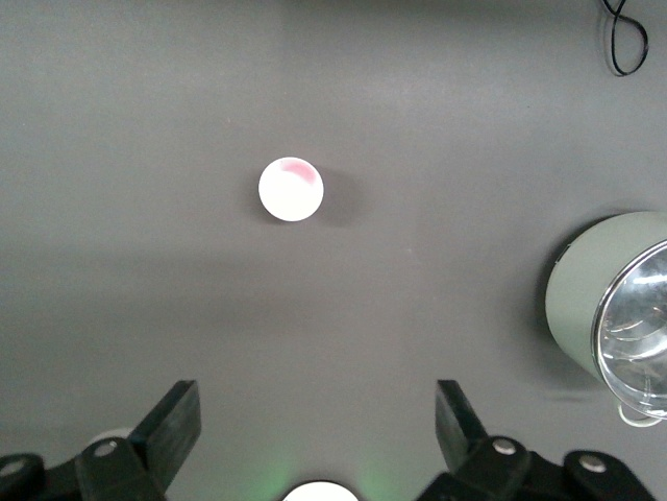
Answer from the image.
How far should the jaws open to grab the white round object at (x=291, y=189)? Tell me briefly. 8.2 centimeters wide.
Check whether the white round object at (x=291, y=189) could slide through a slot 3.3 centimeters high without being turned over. Nope.
